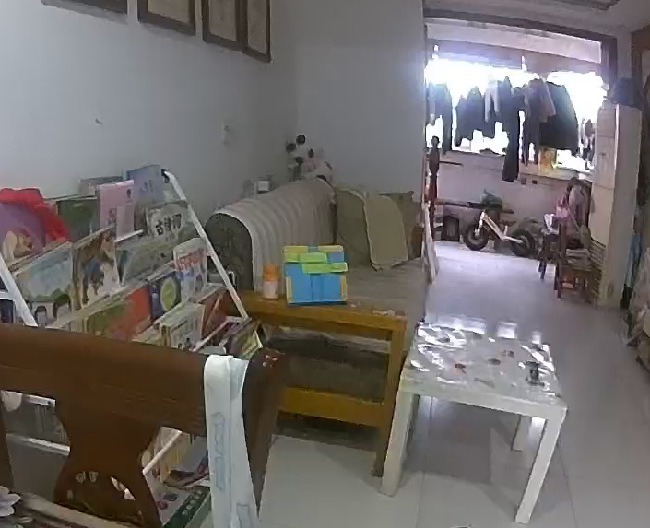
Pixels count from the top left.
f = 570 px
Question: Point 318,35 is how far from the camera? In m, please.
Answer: 3.318 m from the camera.

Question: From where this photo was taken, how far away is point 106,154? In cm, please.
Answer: Somewhere near 156.3 cm.

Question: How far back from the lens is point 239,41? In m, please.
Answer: The camera is 2.567 m from point 239,41.

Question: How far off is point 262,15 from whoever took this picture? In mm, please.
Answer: It's roughly 2874 mm from the lens.

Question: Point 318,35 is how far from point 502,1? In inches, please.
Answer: I'd say 89.8 in.

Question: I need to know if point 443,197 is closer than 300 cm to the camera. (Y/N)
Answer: N

